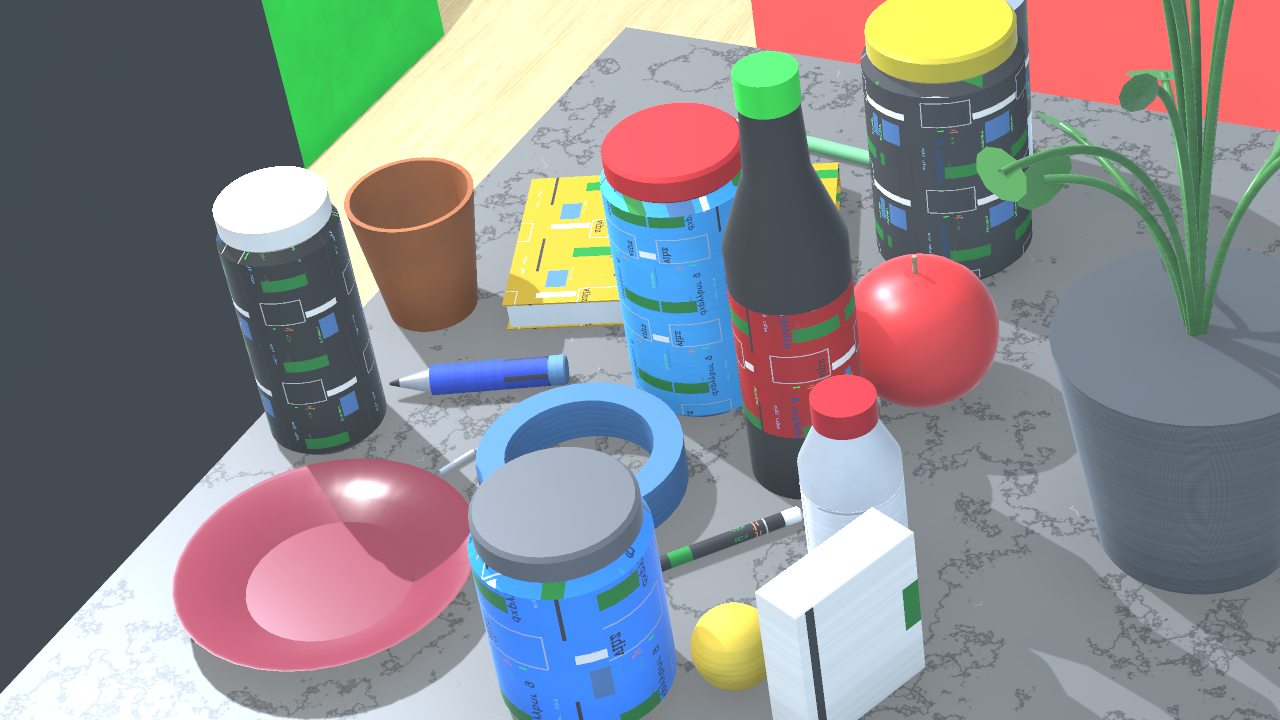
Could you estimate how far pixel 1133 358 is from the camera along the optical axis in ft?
3.563

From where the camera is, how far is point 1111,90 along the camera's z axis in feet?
5.533

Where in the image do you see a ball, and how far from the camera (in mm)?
[729,647], 1097 mm

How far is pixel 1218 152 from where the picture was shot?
1.406 m

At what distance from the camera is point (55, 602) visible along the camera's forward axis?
1704mm

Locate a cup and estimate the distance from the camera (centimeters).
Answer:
[422,256], 133.0 centimeters

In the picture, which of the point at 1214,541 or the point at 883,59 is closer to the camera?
the point at 1214,541

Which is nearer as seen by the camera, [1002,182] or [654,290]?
[1002,182]

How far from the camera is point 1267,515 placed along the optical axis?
43.18 inches

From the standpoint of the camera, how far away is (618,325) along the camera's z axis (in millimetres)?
1352

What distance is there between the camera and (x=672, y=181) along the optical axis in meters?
1.186

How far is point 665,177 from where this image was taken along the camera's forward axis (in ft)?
3.895

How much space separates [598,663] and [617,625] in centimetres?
2.1

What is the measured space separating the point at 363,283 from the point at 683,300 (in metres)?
1.683

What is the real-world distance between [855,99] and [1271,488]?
49.2 cm

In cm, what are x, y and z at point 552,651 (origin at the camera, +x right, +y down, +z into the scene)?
(-3.8, 12.7, 107.2)

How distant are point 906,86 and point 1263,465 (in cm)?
30.4

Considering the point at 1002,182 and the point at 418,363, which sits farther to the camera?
the point at 418,363

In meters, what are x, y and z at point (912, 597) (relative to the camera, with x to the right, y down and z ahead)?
(0.120, 0.105, 1.087)
